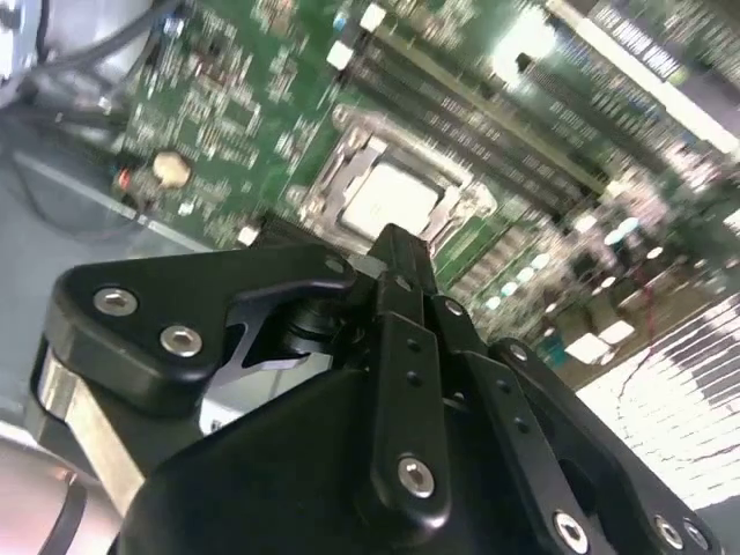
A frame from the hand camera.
distance camera to the pale square cpu at (393, 195):
25 centimetres
lens-to-spot at (268, 355) distance:
11 centimetres
direct distance the spot at (268, 355)–the pale square cpu at (393, 195):
16 centimetres
distance camera to the spot at (648, 208):
25 centimetres
closer: the spot at (713, 69) or the spot at (274, 180):
the spot at (713, 69)
the spot at (330, 186) range from camera:
26 centimetres
lens-to-spot at (164, 65) distance:
23 centimetres
